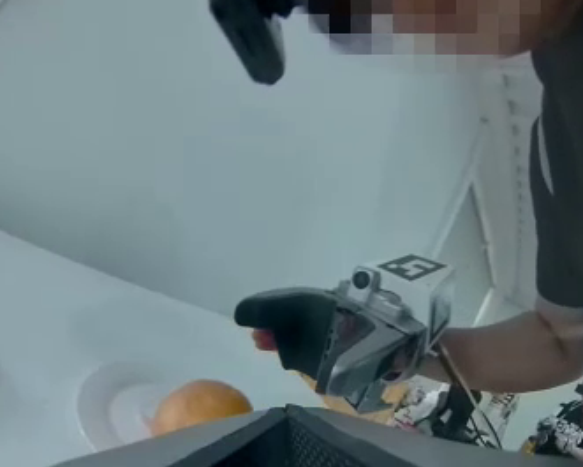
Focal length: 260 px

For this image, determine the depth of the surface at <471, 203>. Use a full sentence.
In this image, the depth of the surface at <471, 203> is roughly 237.7 cm.
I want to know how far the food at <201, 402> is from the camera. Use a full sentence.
From the viewpoint of this photo, the food at <201, 402> is 17.3 cm away.
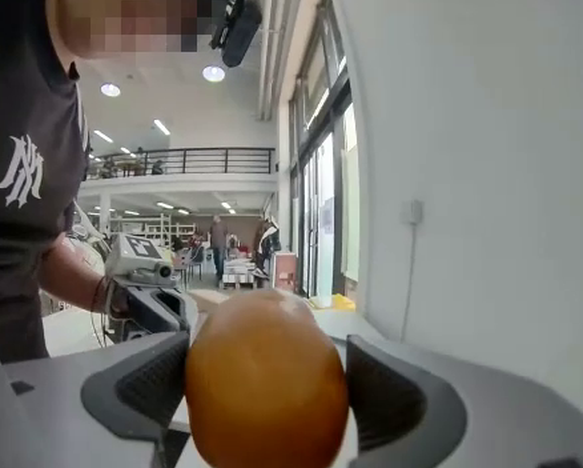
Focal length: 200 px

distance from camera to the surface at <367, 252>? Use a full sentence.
The camera is separated from the surface at <367, 252> by 108.9 cm.
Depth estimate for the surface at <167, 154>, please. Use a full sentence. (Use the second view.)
The distance from the camera to the surface at <167, 154> is 546.9 cm.
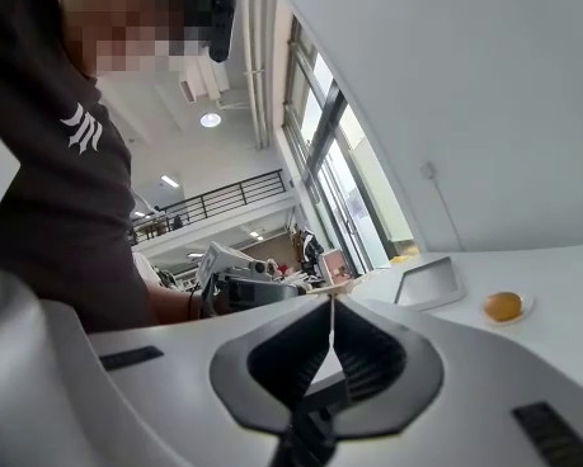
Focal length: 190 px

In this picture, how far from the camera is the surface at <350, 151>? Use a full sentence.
Seen from the camera, the surface at <350, 151> lies at a depth of 236.9 cm.
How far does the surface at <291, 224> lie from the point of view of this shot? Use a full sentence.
The surface at <291, 224> lies at roughly 703.6 cm from the camera.
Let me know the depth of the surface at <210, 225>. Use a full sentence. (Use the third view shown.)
The depth at the surface at <210, 225> is 609.6 cm.
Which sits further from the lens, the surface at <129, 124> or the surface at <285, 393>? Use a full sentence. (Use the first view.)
Of the surface at <285, 393> and the surface at <129, 124>, the one farther from the camera is the surface at <129, 124>.
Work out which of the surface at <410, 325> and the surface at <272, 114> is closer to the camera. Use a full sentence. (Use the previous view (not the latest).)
The surface at <410, 325> and the surface at <272, 114> differ in depth, and the closer of them is the surface at <410, 325>.
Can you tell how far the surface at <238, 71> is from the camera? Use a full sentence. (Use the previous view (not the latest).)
The surface at <238, 71> sits 506.7 cm from the camera.
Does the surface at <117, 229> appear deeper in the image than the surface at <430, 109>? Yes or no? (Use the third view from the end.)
No
